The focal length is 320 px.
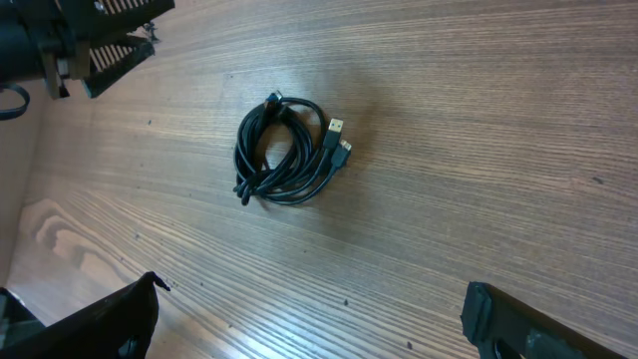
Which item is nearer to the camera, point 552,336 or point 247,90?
point 552,336

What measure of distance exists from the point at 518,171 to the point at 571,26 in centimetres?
12.1

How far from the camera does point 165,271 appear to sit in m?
0.47

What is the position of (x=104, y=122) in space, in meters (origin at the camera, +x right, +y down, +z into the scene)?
(-0.408, -0.109, 0.618)

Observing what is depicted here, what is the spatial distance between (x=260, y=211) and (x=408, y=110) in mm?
205

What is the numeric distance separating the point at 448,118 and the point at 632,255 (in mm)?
163

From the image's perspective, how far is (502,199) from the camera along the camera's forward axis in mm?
264

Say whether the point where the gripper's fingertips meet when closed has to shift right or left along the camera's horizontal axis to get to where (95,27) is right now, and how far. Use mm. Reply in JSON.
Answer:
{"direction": "left", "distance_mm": 147}

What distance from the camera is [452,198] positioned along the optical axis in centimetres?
28.3

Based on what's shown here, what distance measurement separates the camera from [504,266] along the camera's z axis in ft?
0.84

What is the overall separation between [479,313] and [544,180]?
21.2 cm

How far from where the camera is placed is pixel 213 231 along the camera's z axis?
0.43 meters

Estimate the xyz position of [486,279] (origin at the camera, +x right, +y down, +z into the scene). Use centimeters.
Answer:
(14.0, 8.2, 26.2)

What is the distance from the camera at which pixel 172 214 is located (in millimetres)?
476

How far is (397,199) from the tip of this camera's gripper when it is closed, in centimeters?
22.8

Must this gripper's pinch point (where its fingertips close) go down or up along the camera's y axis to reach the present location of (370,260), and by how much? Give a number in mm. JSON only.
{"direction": "down", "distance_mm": 45}

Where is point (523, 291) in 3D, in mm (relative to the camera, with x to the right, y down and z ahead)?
(162, 88, 249)

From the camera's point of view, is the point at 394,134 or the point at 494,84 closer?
the point at 494,84

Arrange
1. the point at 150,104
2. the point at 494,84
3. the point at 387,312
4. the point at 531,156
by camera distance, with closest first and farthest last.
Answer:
the point at 531,156, the point at 494,84, the point at 387,312, the point at 150,104

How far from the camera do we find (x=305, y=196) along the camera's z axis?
0.35 m

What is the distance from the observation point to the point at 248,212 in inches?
15.77

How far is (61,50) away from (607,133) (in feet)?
1.27

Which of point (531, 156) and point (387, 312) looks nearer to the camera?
point (531, 156)

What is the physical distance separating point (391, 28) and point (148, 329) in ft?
1.11

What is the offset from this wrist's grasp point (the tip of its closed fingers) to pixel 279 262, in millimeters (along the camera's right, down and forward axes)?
(-41, 61, 274)

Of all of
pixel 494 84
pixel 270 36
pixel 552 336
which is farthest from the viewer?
pixel 270 36

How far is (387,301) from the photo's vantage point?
0.988ft
